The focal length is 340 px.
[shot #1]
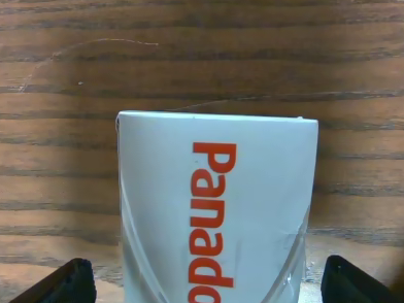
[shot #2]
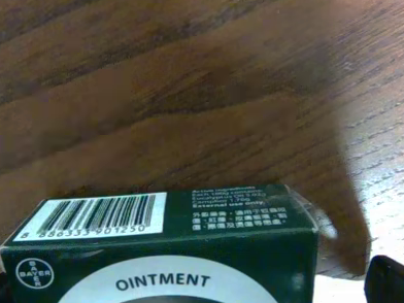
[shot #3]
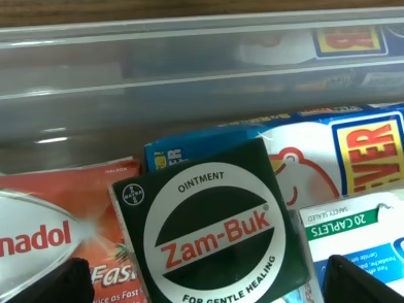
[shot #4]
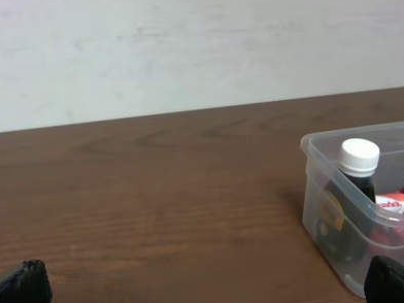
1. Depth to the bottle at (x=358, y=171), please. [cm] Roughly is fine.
27 centimeters
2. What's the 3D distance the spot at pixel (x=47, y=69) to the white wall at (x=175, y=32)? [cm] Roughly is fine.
22 centimeters
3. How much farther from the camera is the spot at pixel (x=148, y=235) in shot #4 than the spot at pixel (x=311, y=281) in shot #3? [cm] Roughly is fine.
22 centimeters
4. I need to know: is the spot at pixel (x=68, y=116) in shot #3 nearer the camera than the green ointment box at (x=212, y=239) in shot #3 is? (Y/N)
N
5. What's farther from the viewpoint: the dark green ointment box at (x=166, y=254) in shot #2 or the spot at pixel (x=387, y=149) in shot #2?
the spot at pixel (x=387, y=149) in shot #2
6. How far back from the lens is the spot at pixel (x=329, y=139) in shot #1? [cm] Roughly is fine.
11 centimeters
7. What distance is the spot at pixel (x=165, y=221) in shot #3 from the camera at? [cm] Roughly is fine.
12 centimeters
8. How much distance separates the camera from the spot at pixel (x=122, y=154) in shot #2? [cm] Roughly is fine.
9 centimeters
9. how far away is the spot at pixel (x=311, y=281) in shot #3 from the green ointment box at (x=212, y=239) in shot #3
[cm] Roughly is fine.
4 centimeters
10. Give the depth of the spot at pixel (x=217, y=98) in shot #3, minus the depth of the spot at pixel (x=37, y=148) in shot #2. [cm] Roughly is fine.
6 centimeters
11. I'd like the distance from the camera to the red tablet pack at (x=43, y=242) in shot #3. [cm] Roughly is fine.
13 centimeters
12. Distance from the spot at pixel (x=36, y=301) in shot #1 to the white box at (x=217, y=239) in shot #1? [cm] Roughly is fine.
4 centimeters
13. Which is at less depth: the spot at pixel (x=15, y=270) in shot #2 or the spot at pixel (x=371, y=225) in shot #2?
the spot at pixel (x=15, y=270) in shot #2
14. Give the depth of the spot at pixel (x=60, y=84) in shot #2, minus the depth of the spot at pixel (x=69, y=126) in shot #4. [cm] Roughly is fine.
-50 centimeters
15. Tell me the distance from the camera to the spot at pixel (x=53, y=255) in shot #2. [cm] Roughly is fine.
6 centimeters
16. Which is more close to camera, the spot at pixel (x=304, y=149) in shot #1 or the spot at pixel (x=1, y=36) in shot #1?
the spot at pixel (x=304, y=149) in shot #1
